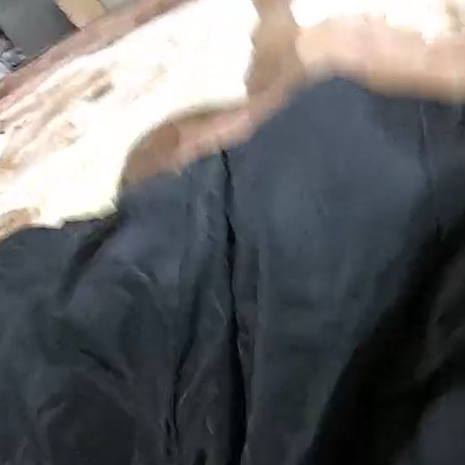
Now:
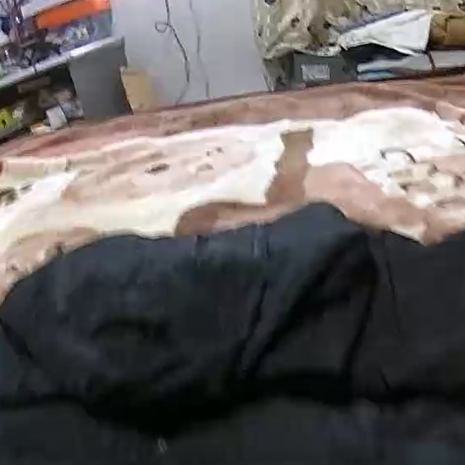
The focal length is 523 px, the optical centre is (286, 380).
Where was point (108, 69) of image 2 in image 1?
[40, 0]
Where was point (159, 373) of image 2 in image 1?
out of view
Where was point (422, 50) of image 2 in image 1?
out of view
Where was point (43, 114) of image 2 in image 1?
out of view
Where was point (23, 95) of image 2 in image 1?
out of view
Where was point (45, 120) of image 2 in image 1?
out of view
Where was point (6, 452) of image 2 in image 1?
out of view
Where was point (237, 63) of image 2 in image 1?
out of view
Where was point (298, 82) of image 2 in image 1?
out of view
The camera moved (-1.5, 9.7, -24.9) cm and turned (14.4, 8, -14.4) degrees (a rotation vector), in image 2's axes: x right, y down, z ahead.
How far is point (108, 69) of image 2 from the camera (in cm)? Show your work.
In image 1: (40, 0)
Lens distortion: too large to triangulate
Estimated depth ≈ 171.8 cm
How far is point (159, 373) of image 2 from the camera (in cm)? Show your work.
In image 1: out of view, so can't triangulate
Estimated depth ≈ 37.7 cm
